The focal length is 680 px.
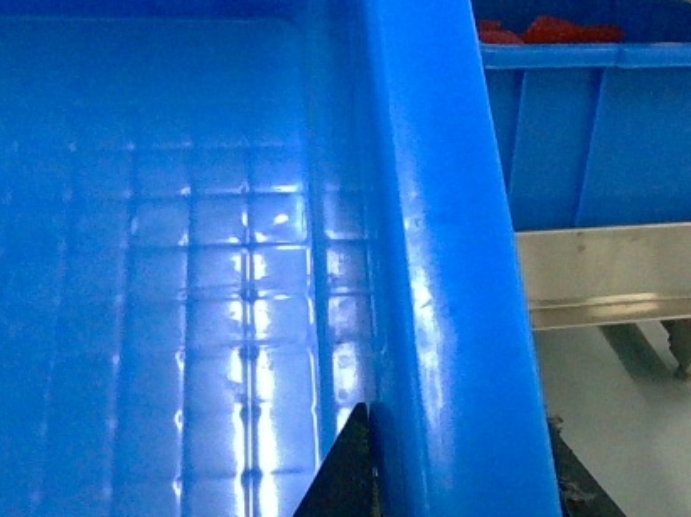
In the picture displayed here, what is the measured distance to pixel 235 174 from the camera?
0.260m

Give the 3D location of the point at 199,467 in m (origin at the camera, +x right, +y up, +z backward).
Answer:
(-0.046, -0.067, -0.217)

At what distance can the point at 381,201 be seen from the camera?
8.7cm

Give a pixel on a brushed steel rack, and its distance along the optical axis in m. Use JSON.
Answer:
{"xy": [688, 263], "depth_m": 0.620}

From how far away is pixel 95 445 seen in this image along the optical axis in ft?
0.717

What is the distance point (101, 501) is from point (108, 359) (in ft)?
0.149

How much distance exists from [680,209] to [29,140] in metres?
0.546

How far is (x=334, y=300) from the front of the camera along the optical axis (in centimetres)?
20.2

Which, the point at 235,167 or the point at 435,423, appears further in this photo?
the point at 235,167

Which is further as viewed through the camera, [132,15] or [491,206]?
[132,15]

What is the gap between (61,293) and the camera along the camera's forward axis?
0.239m

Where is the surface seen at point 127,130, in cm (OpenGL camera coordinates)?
(-8.3, 4.9, -26.4)

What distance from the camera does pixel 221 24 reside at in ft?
0.929

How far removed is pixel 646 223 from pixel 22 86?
0.520 meters

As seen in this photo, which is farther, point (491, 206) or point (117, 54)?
point (117, 54)

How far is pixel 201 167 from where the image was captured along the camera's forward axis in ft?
0.854

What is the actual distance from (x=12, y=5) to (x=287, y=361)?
182 millimetres

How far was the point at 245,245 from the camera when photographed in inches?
9.82

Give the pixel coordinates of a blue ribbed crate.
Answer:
[654,127]
